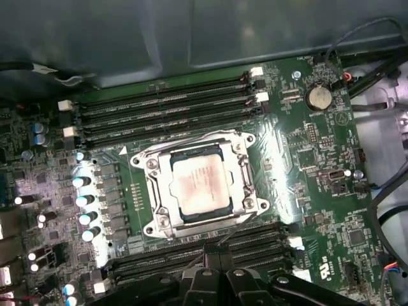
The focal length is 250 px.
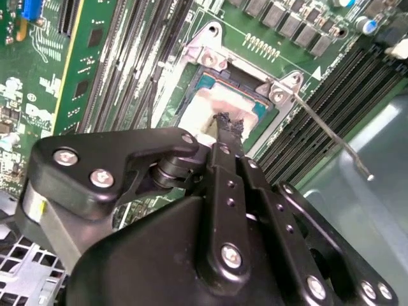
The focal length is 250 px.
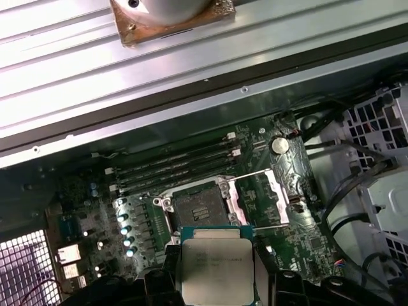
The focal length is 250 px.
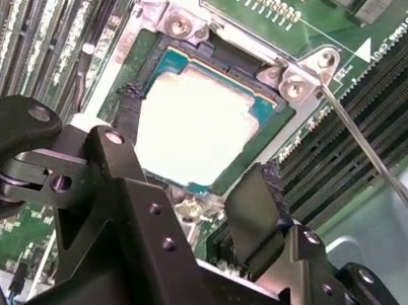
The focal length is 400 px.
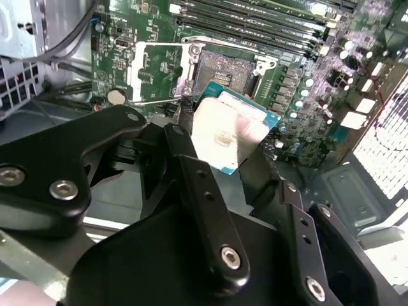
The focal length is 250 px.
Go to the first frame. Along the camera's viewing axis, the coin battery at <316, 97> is 0.212 meters out.
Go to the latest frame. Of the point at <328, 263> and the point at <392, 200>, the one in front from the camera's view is the point at <328, 263>.
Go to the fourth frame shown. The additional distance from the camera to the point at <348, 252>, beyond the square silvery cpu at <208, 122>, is 0.038 meters.
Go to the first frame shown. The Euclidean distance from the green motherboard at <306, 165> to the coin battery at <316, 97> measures 0.059 meters.
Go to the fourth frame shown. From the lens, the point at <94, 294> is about 0.065 meters away.
